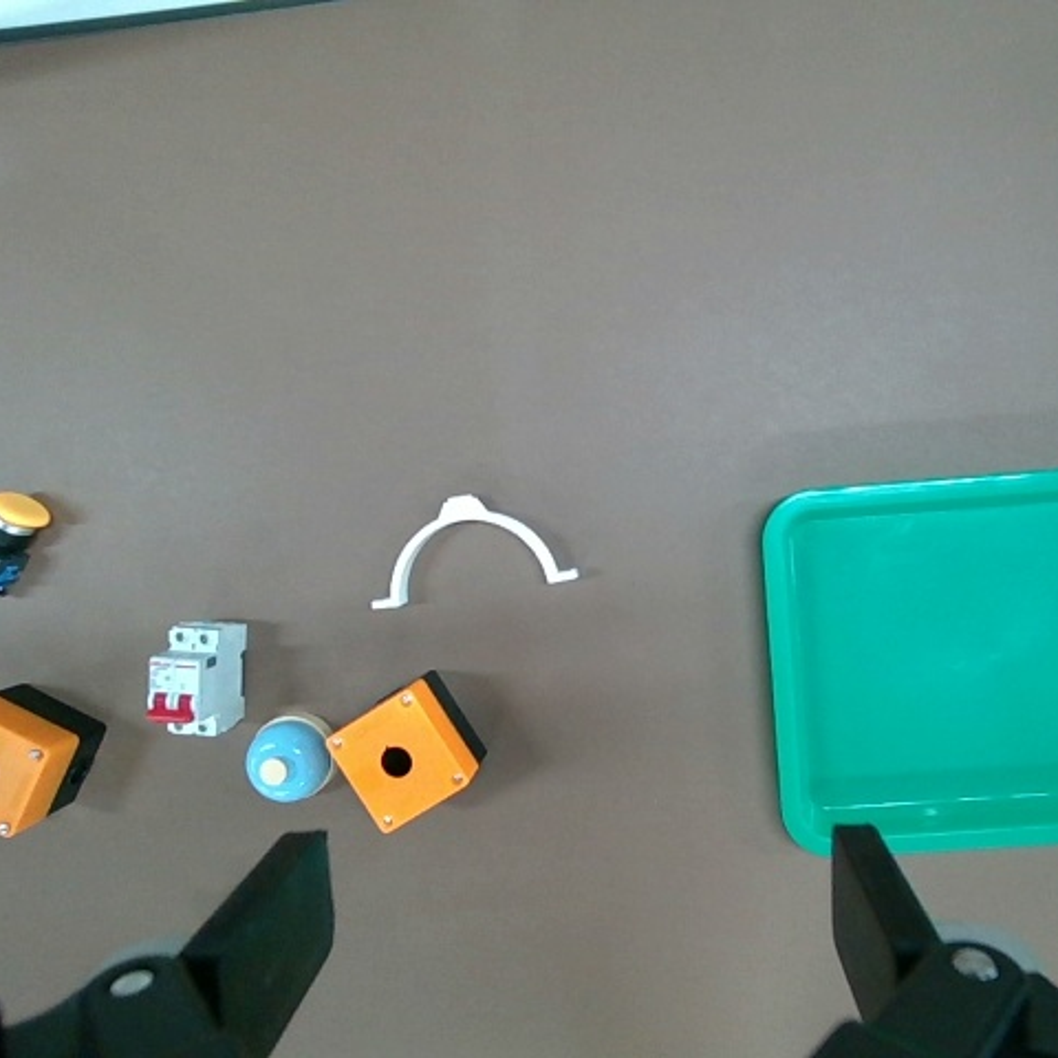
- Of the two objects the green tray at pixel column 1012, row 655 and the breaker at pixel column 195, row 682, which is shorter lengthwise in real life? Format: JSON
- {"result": "breaker"}
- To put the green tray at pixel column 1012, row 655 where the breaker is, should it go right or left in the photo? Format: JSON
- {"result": "left"}
